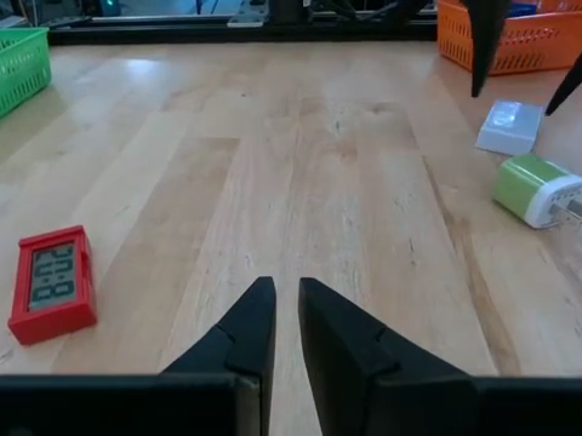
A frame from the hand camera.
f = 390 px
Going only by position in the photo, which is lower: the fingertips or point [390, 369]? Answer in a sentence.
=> Point [390, 369] is lower in the photo.
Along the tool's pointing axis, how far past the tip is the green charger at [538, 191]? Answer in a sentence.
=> The forward distance from the fingertips along the gripper's axis to the green charger at [538, 191] is 10cm.
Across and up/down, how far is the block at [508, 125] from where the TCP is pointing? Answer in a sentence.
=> The horizontal and vertical correction to target the block at [508, 125] is 18cm to the right and 3cm up.
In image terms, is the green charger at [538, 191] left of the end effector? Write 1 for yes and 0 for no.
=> 0
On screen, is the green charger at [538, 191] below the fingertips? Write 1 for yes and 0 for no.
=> 0.
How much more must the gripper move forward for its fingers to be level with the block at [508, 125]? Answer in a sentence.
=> The block at [508, 125] lies ahead of the gripper tips, along the gripper axis, by 19cm.
